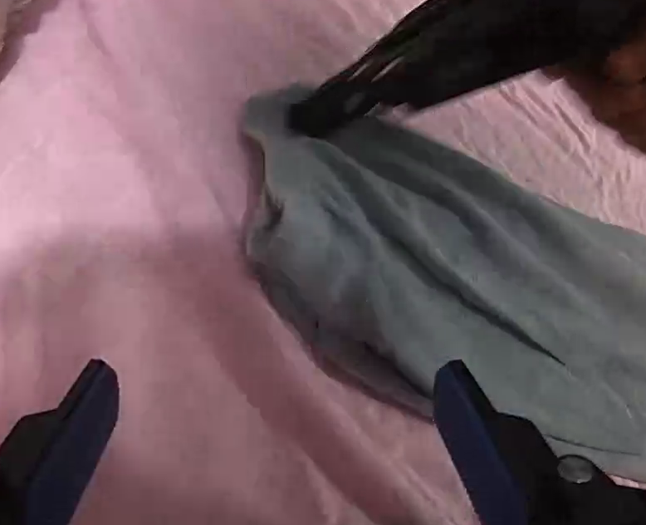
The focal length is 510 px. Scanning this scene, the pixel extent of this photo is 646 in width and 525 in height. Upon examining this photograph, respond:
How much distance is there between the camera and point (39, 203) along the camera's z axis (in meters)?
0.19

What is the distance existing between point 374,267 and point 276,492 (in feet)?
0.34

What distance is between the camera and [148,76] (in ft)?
0.78

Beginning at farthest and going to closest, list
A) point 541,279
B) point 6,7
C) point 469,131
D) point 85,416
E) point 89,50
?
1. point 469,131
2. point 541,279
3. point 89,50
4. point 6,7
5. point 85,416

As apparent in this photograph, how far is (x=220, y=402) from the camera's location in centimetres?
18.5

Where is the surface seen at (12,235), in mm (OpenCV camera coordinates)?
(-127, -10, 182)

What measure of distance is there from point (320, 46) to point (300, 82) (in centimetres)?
4.1

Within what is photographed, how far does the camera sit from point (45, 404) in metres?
0.16

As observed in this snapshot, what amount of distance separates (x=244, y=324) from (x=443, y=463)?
10.4cm

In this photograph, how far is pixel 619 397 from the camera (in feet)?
0.81

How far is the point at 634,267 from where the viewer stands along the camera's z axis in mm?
308

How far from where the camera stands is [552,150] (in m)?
0.34

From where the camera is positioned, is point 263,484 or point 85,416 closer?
point 85,416

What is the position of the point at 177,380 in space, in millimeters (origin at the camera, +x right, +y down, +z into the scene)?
(-54, 45, 183)

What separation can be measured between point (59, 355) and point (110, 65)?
0.15 m

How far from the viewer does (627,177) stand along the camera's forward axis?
36.5 cm

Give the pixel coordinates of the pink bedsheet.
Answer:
(124, 169)

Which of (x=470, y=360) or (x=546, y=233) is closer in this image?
(x=470, y=360)
